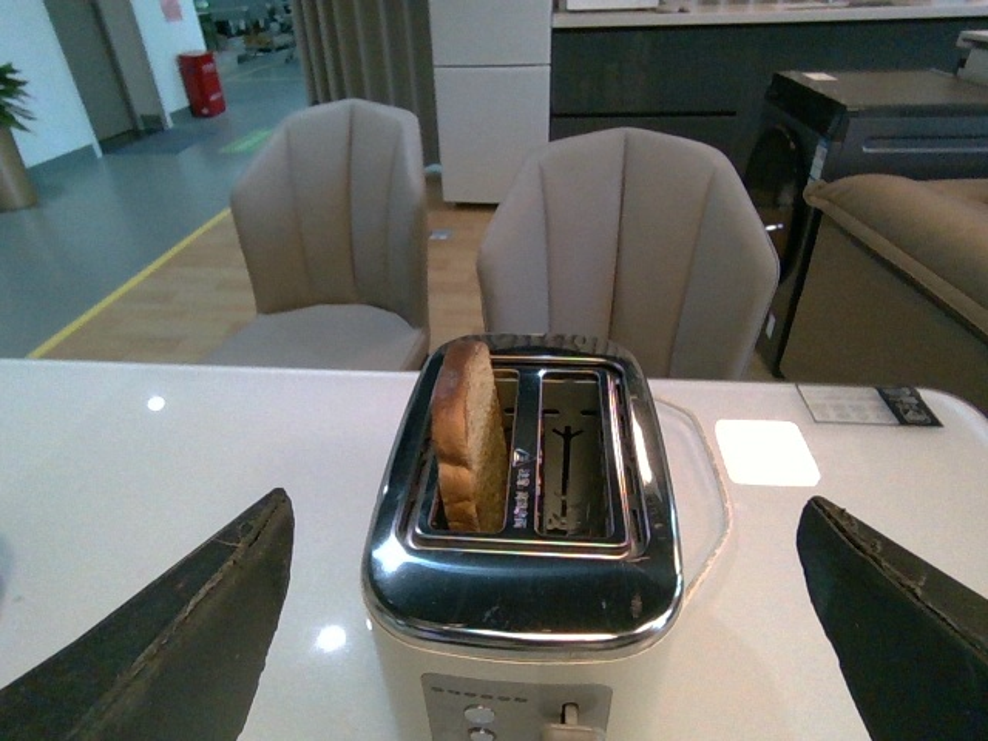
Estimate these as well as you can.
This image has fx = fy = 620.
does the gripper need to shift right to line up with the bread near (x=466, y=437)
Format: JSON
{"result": false}
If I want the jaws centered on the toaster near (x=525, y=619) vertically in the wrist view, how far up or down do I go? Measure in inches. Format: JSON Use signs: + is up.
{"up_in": -6.0}
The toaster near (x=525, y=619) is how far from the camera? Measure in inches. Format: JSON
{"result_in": 10.4}
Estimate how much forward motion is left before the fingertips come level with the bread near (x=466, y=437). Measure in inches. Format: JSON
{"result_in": 7.4}
